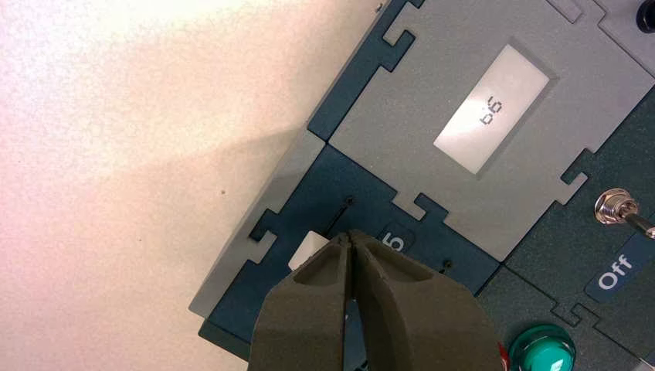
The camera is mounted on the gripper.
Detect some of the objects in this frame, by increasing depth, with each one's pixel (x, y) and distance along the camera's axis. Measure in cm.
1. metal toggle switch: [615, 205]; 14.4 cm
2. green push button: [543, 347]; 15.9 cm

